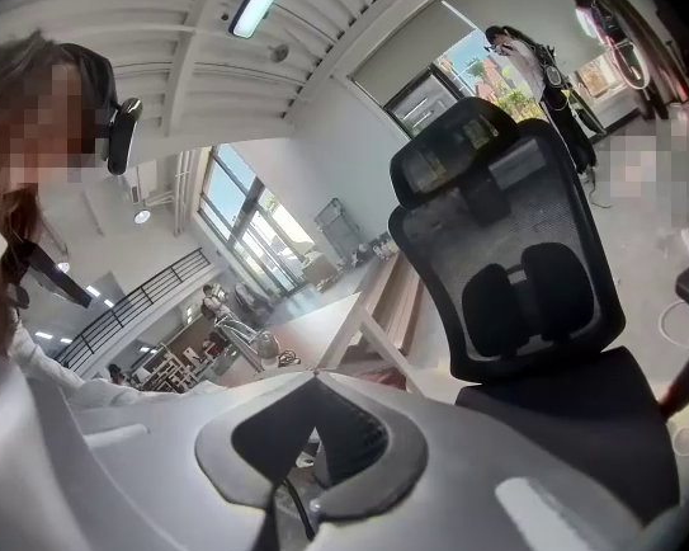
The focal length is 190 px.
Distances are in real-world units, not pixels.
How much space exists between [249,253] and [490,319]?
19.072 feet

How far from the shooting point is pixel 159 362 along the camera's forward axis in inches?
158.01

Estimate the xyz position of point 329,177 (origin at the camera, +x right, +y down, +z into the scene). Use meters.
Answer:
(-0.226, -1.621, 2.928)

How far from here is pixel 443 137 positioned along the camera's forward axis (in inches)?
16.54

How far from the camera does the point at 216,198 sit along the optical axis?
182.60 inches

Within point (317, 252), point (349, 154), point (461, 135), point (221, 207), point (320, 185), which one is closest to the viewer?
point (461, 135)

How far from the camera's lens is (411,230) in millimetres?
541

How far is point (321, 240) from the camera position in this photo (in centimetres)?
367.8

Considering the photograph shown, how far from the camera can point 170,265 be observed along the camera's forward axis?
4831 mm

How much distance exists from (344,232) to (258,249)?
2957 mm

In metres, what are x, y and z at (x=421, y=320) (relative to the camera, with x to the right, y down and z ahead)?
(0.669, 0.383, 1.577)

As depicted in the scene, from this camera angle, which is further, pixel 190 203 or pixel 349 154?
pixel 190 203

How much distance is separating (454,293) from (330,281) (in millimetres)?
3163

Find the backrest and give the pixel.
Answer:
(517, 252)

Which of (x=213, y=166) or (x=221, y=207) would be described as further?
(x=221, y=207)

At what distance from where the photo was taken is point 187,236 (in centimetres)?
540.3

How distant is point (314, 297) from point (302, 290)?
136.1 centimetres

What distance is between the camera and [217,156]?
12.515 ft
